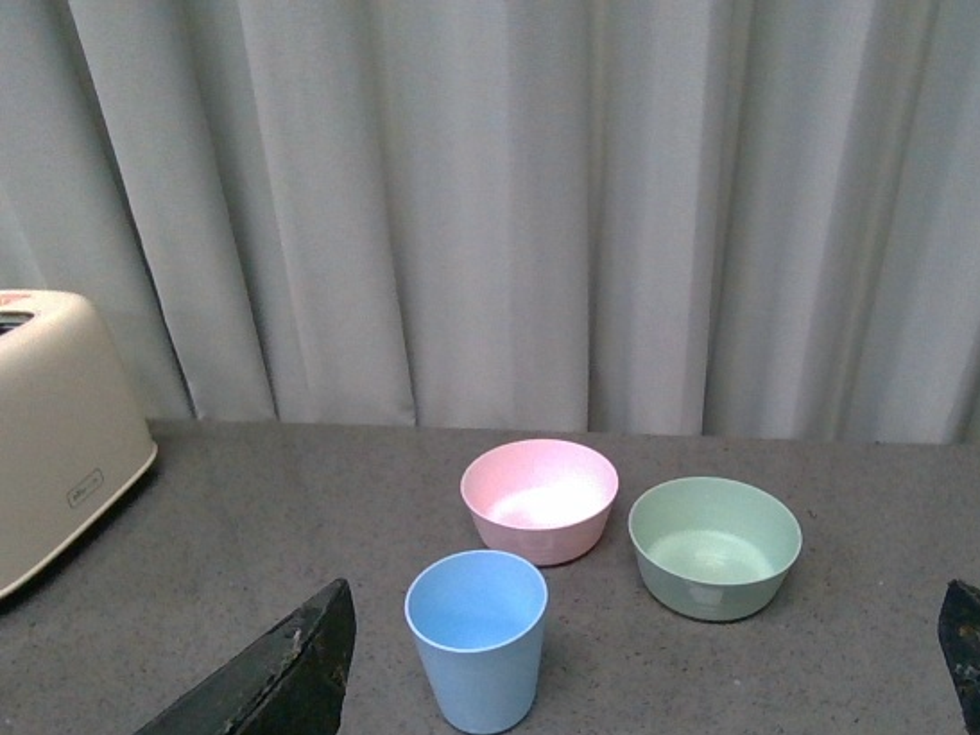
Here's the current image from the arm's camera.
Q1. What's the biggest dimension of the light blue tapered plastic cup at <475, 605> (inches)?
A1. 4.0 inches

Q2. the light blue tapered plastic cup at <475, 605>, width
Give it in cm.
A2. 6.5 centimetres

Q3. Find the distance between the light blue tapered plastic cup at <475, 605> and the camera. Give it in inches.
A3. 16.9 inches

